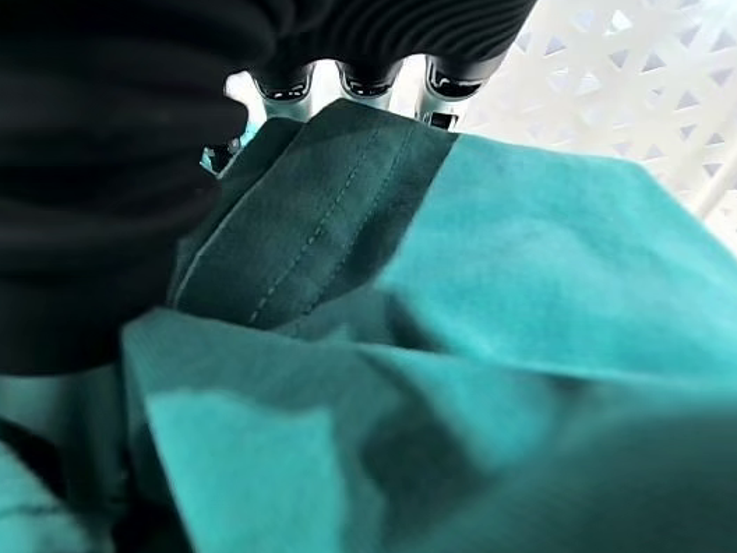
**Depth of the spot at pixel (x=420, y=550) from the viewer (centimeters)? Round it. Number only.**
5

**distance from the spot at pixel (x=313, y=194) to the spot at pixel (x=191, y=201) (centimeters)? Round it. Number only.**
4

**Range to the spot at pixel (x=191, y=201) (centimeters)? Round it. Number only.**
5

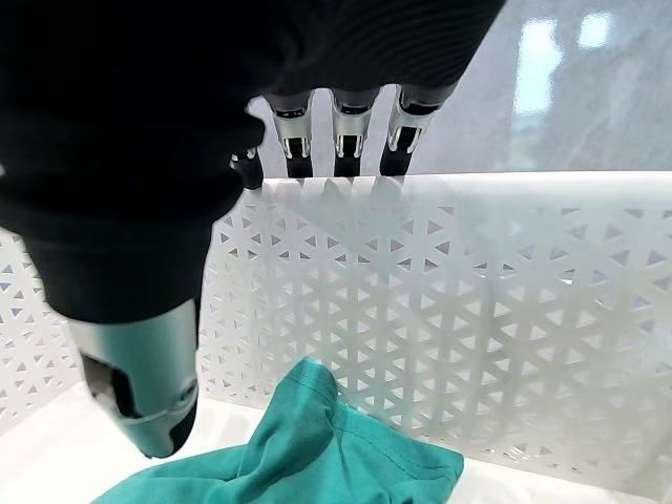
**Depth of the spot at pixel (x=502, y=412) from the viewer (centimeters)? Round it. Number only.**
17

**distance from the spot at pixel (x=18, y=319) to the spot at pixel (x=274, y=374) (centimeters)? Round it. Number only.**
17

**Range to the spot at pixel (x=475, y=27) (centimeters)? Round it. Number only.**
6

